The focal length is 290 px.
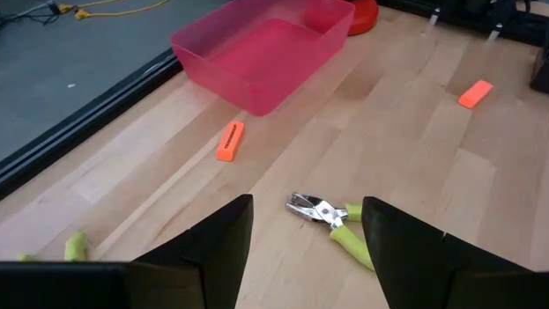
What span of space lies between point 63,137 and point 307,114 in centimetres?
33.0

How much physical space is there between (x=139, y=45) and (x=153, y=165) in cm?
217.6

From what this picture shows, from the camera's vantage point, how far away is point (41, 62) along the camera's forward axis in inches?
82.37

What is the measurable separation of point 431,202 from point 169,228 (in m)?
0.29

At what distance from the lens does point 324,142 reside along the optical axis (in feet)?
1.25

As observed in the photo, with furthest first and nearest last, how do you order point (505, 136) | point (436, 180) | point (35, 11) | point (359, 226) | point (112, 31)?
point (35, 11) → point (112, 31) → point (505, 136) → point (436, 180) → point (359, 226)

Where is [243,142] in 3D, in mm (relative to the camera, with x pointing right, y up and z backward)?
(-41, 16, -385)

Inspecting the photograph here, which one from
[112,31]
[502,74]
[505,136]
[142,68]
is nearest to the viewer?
[505,136]

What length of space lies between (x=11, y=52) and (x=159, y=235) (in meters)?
2.78

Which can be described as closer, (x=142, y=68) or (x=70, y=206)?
(x=70, y=206)

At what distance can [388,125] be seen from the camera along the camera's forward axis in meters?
0.39

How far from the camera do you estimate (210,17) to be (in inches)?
18.34

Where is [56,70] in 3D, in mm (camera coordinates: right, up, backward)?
(-1533, 589, -2026)

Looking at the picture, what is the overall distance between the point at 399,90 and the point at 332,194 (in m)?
0.22

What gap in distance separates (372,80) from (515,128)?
205 millimetres

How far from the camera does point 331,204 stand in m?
0.32

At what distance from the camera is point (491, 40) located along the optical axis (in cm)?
50.8

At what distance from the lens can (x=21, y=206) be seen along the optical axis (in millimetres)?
338

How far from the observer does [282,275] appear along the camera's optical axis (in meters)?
0.28

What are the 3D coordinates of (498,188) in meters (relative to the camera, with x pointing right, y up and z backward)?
(0.263, -0.040, -0.326)

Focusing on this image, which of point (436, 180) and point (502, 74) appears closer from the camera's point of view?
point (436, 180)

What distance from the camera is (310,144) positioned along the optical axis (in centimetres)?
37.7

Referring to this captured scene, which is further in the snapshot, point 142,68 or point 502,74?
point 142,68
